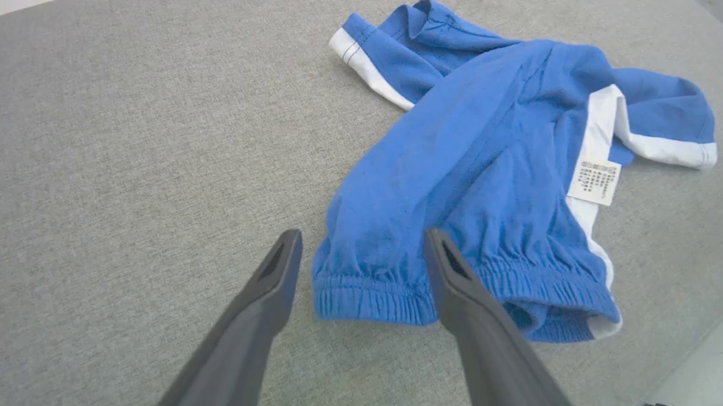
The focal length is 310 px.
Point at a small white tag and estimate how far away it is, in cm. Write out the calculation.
Pixel: (595, 178)
Opposite edges: (573, 174), (615, 185)
Apparent size = √((615 − 573)² + (185 − 174)²) = 43 px
Actual size ≈ 2.6 cm
Distance from the camera = focal length × actual size ÷ apparent size = 310 × 2.6 ÷ 43 = 18.7 cm
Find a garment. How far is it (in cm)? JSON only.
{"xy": [521, 105], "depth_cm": 18.9}
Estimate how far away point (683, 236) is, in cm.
22.1
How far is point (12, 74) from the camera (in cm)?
20.0
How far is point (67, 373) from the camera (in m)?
0.139
